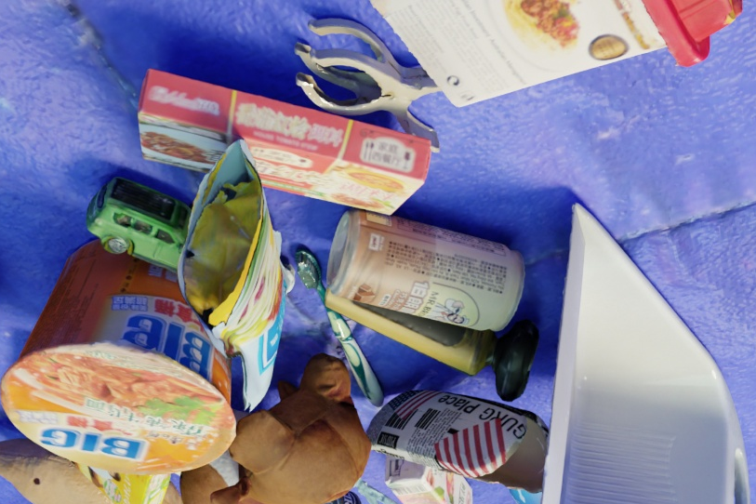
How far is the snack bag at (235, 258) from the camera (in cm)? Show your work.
Opposite edges: (238, 140), (250, 410)
Real size ≈ 15.7 cm
Apparent size = √((250 − 238)² + (410 − 140)²) = 270 px
Focal length ≈ 850 px
Depth = focal length × real size ÷ apparent size = 850 × 15.7 ÷ 270 = 49.4 cm
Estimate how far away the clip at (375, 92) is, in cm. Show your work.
Opposite edges: (308, 23), (439, 150)
Real size ≈ 9.6 cm
Apparent size = √((439 − 308)² + (150 − 23)²) = 182 px
Depth = focal length × real size ÷ apparent size = 850 × 9.6 ÷ 182 = 44.8 cm
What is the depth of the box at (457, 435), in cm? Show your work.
Opposite edges: (375, 415), (546, 455)
Real size ≈ 13.1 cm
Apparent size = √((546 − 375)² + (455 − 415)²) = 176 px
Depth = focal length × real size ÷ apparent size = 850 × 13.1 ÷ 176 = 63.3 cm
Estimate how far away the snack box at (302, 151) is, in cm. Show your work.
Opposite edges: (138, 110), (424, 182)
Real size ≈ 16.4 cm
Apparent size = √((424 − 138)² + (182 − 110)²) = 295 px
Depth = focal length × real size ÷ apparent size = 850 × 16.4 ÷ 295 = 47.3 cm
